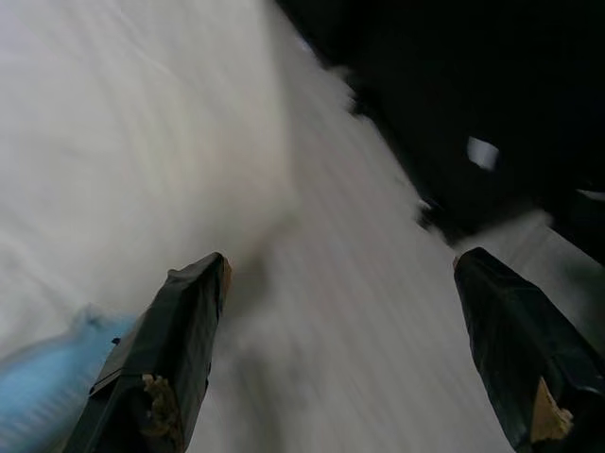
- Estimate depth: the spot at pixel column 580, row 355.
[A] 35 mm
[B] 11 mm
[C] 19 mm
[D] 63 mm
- D
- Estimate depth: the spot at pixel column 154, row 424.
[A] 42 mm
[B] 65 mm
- B
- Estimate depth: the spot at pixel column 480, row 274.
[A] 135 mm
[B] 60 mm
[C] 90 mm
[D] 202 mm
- C
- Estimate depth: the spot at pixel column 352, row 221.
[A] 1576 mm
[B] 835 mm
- B
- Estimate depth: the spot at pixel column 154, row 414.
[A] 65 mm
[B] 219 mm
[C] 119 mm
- A
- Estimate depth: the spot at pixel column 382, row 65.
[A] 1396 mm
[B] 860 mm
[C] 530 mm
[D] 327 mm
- B
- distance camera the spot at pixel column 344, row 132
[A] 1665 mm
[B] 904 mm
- B
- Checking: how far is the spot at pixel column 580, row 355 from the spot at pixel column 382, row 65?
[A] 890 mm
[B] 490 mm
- A
